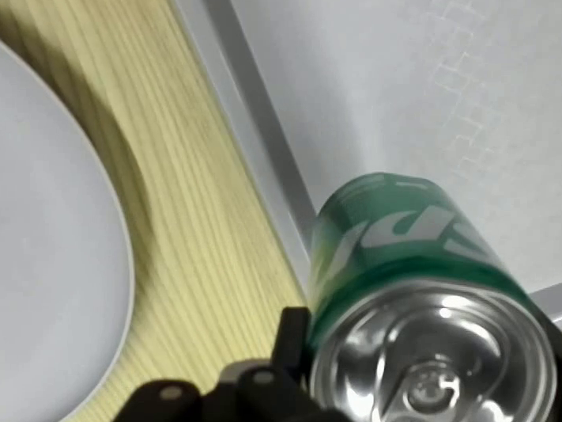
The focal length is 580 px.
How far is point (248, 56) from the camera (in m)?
0.25
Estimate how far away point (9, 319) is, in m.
0.31
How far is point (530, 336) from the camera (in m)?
0.13
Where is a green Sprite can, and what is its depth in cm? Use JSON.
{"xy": [434, 364], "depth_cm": 13.9}
